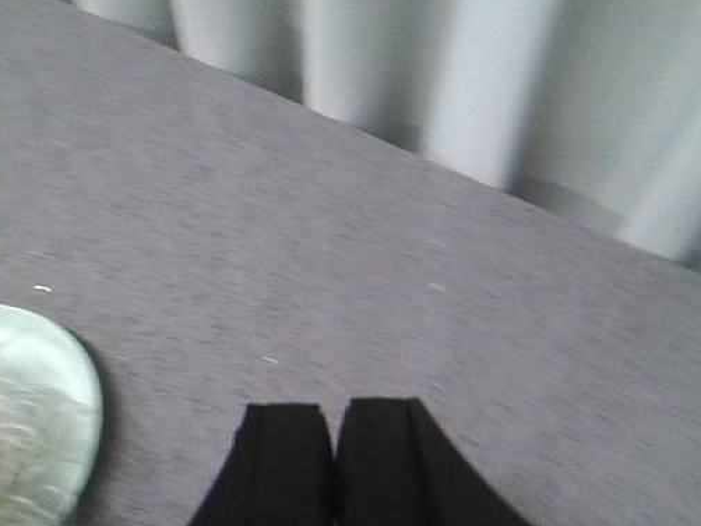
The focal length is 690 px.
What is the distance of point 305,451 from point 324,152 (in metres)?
0.434

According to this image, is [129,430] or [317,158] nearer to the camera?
[129,430]

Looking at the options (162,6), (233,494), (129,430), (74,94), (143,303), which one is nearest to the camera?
(233,494)

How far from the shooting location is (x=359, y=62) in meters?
0.509

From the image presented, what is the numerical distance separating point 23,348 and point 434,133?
1.059 ft

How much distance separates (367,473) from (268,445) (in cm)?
1.7

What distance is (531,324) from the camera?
1.447ft

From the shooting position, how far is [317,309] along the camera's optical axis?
0.444 metres

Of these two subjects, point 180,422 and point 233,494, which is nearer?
point 233,494

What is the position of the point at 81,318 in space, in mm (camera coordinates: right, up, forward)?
(-172, -36, 433)

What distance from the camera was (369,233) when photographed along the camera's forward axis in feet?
1.579

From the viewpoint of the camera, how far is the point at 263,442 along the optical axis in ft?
0.358

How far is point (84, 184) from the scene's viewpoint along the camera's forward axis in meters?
0.502

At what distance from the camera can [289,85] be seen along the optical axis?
582mm

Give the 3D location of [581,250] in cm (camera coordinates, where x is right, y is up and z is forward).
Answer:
(15.6, 0.8, 47.6)

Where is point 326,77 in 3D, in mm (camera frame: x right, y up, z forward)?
(-19, 143, 529)

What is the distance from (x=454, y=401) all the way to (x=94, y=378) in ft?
0.687

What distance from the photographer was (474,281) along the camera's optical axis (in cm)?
46.0

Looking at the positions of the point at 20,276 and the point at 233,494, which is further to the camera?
the point at 20,276

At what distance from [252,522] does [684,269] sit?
0.443 meters

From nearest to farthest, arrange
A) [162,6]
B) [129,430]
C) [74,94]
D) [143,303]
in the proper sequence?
[129,430], [143,303], [74,94], [162,6]

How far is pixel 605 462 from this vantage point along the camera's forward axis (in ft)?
1.280

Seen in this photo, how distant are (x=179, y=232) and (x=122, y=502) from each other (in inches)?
7.38
